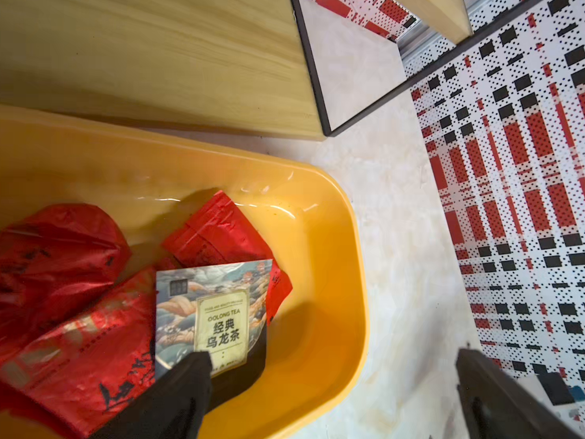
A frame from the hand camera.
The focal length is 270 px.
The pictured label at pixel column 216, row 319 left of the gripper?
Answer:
Yes.
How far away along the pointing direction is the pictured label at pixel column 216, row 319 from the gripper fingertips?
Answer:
63 mm.
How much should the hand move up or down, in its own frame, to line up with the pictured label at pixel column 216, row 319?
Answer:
Down: 48 mm.
